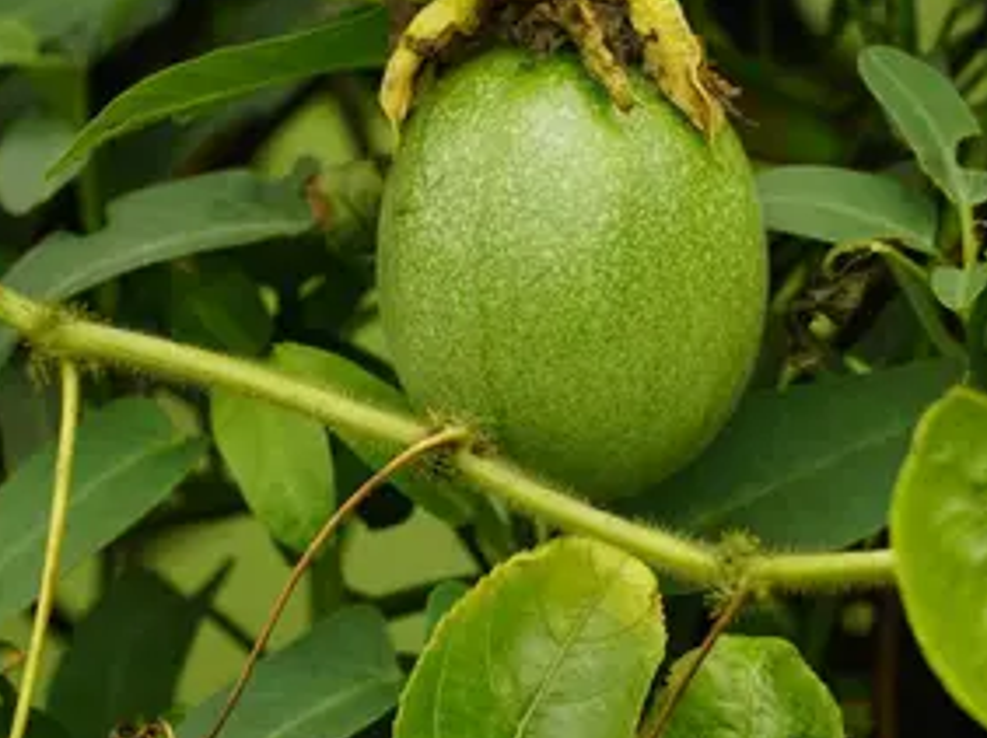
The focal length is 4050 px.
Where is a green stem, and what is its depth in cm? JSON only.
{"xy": [40, 641], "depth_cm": 55.8}
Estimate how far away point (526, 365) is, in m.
0.542
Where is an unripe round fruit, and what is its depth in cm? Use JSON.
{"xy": [572, 271], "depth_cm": 54.2}
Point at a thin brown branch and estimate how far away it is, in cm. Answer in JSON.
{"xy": [267, 627], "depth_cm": 52.8}
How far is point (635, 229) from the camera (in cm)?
54.5
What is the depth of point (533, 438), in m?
0.547
